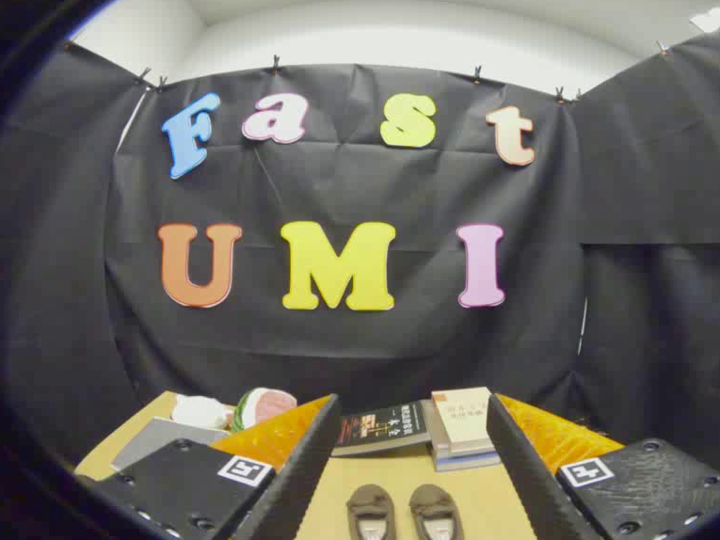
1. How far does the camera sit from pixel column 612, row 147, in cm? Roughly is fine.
72 centimeters
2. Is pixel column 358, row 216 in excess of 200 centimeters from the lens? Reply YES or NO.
NO
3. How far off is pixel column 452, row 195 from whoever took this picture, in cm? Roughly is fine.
97 centimeters
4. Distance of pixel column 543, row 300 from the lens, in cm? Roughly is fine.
93 centimeters
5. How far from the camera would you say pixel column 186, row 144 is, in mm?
951 millimeters
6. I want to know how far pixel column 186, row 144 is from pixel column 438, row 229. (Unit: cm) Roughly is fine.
105 centimeters
